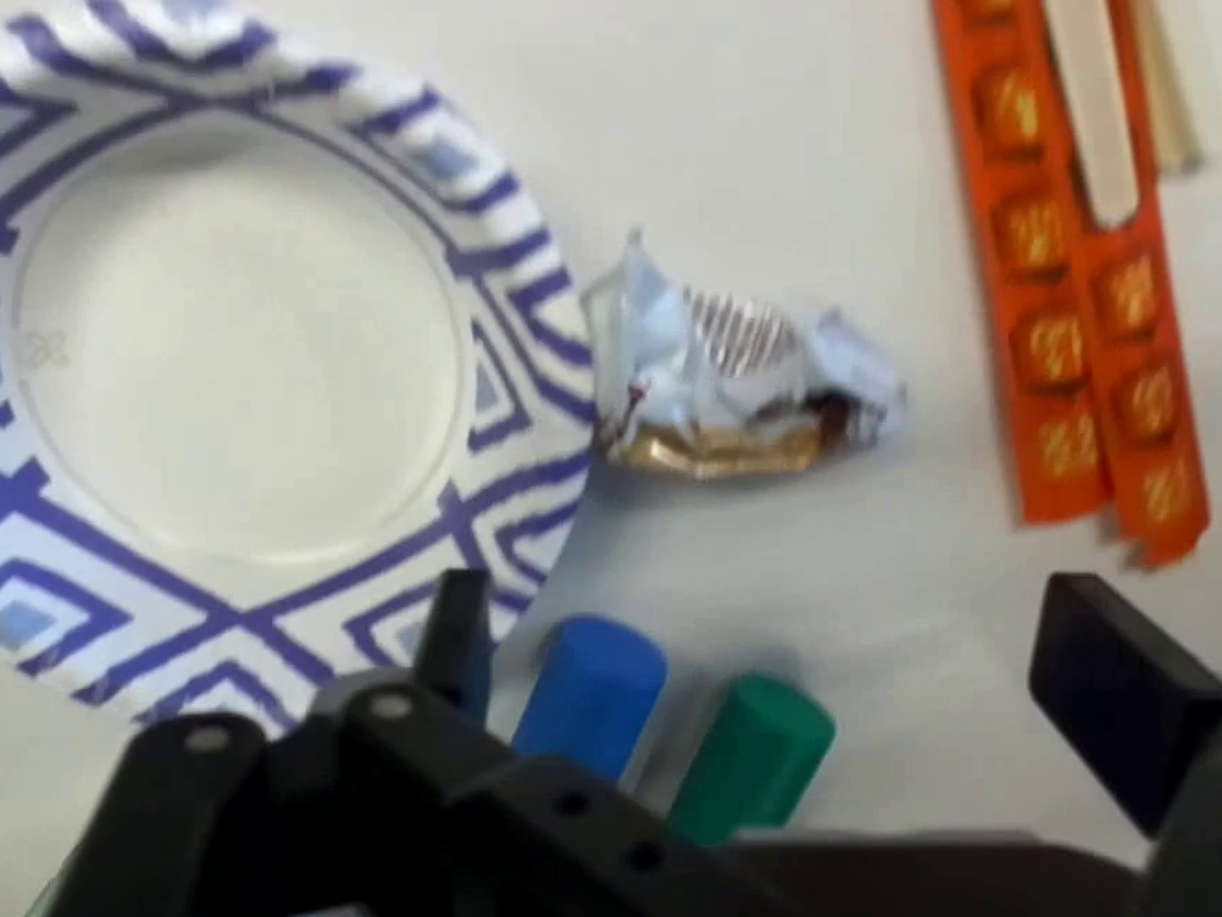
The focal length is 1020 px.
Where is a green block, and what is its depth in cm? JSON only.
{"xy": [767, 741], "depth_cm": 25.6}
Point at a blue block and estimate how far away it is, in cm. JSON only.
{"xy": [600, 682], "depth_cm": 23.9}
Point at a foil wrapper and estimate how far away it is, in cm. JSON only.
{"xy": [749, 386], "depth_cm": 21.7}
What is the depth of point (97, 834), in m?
0.093
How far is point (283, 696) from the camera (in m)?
0.234
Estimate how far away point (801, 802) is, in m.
0.294
